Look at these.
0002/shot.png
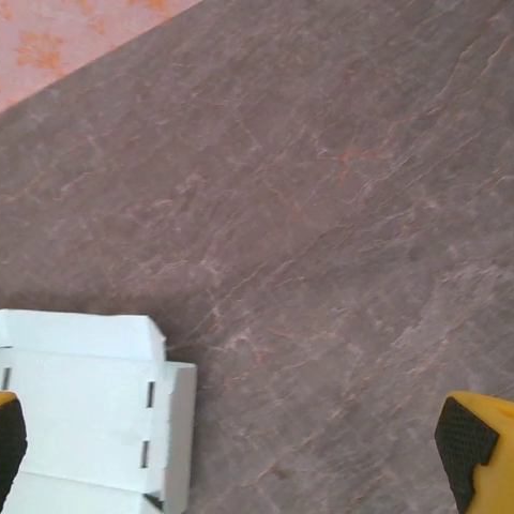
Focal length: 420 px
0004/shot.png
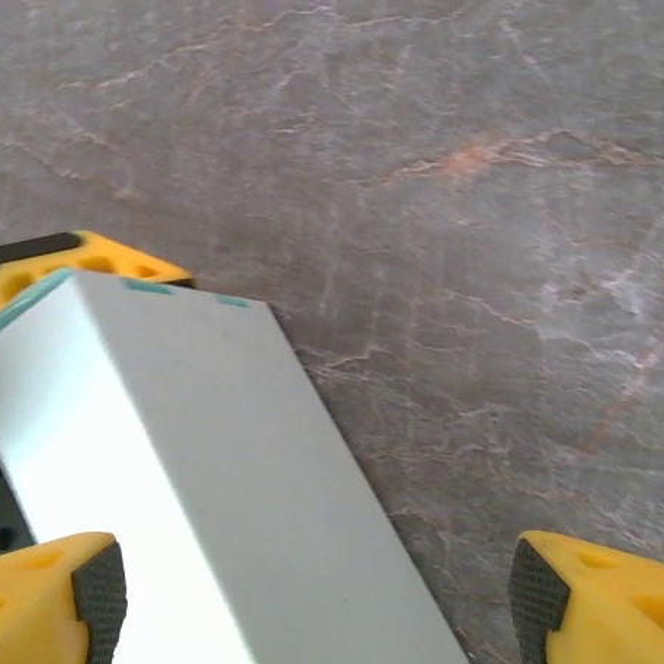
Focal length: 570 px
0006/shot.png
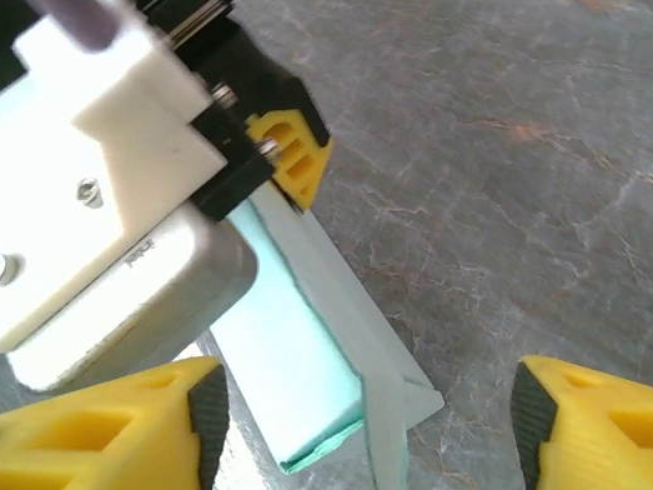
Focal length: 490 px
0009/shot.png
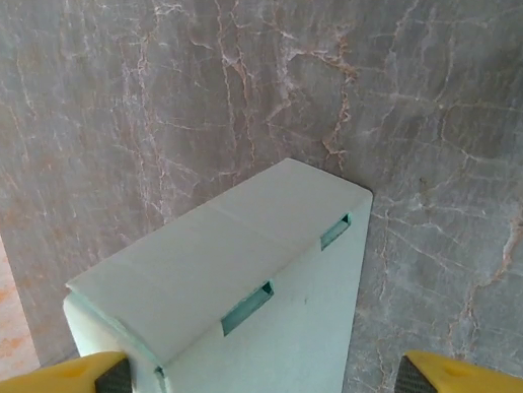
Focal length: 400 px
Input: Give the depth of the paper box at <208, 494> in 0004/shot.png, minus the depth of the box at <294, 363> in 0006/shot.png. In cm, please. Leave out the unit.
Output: -2.4
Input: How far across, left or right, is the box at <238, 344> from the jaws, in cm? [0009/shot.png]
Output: left 0.7
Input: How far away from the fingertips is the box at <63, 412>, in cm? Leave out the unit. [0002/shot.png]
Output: 31.1
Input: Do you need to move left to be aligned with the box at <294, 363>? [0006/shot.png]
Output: Yep.
